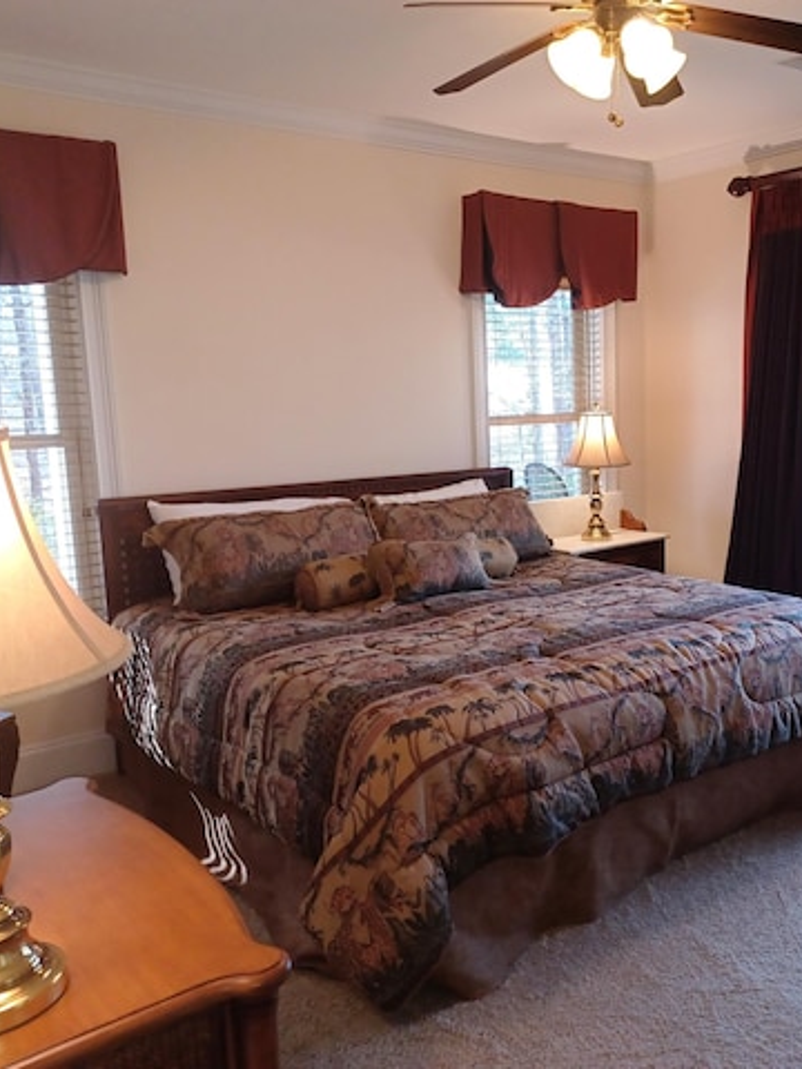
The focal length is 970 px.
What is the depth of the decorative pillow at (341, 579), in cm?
339.5
